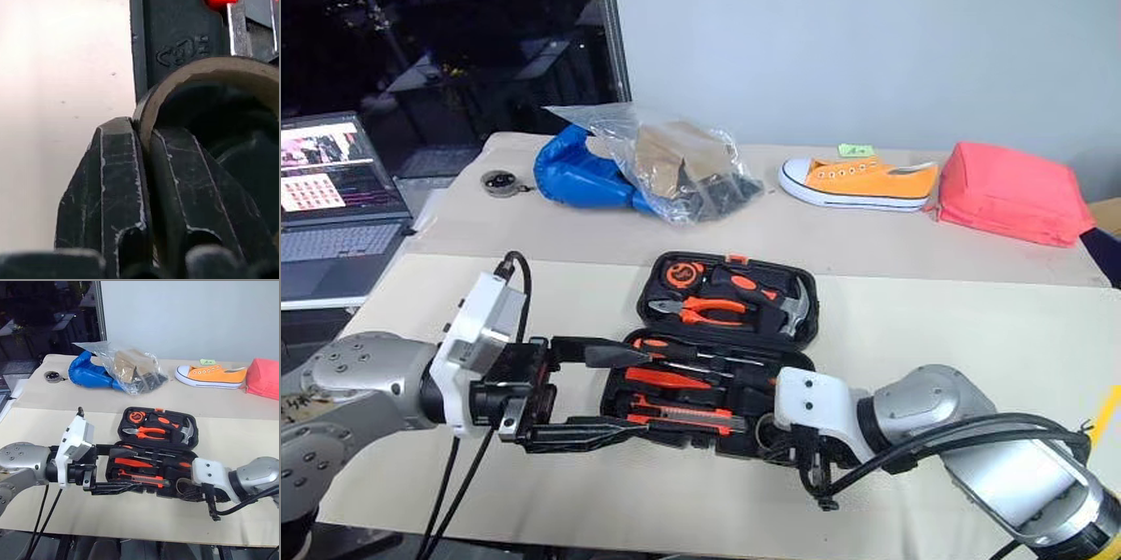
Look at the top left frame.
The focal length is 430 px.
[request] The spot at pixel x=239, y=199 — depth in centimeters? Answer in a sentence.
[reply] The distance from the camera to the spot at pixel x=239, y=199 is 7.1 cm.
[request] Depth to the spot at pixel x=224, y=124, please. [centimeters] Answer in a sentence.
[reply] The spot at pixel x=224, y=124 lies at roughly 12.5 cm from the camera.
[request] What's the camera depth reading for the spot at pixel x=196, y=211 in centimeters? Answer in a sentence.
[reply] From the viewpoint of this photo, the spot at pixel x=196, y=211 is 6.7 cm away.
